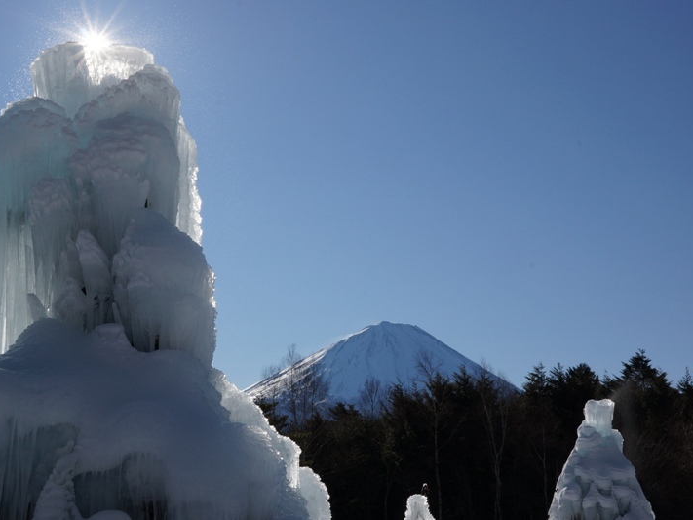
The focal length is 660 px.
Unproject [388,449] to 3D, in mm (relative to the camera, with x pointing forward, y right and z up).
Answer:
(29953, 1883, -8526)

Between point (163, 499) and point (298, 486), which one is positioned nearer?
point (163, 499)

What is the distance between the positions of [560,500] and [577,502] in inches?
12.0

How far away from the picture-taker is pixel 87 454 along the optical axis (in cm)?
461

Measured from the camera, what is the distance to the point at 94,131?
612 cm

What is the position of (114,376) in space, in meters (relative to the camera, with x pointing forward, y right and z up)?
(5.07, -1.79, -0.89)

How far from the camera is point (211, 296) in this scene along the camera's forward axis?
5.96 metres

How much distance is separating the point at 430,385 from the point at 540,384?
6526 millimetres

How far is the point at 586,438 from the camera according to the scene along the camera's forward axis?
1306cm

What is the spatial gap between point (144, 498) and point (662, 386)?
3410 cm

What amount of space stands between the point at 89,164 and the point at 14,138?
91cm

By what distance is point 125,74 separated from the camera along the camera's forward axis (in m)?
6.88

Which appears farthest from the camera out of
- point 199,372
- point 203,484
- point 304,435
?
point 304,435

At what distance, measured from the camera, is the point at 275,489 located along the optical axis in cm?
489

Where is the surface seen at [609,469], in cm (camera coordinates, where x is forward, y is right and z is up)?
(1230, 483, -385)

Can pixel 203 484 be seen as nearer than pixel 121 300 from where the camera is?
Yes

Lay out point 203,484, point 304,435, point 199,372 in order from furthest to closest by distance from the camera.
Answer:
point 304,435, point 199,372, point 203,484

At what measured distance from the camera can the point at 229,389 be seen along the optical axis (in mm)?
5842

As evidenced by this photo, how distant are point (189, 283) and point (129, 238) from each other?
24.7 inches

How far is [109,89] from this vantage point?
6227mm

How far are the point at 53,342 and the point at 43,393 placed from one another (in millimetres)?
617

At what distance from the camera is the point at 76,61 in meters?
6.73
